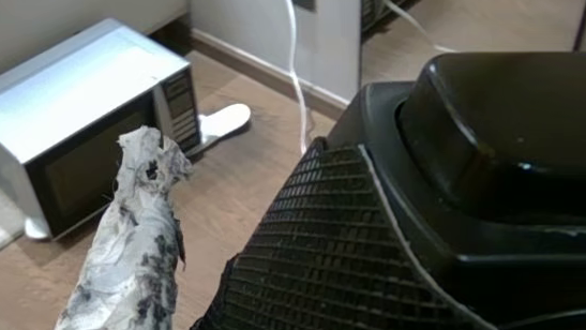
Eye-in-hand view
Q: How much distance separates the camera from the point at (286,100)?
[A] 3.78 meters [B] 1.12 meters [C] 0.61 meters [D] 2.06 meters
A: D
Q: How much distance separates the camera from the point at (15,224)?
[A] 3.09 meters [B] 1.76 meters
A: B
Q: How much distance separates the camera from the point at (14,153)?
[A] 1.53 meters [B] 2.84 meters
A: A
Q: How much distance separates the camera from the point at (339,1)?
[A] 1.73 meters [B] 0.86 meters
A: A
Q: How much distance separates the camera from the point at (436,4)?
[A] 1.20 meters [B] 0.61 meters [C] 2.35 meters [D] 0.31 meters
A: C
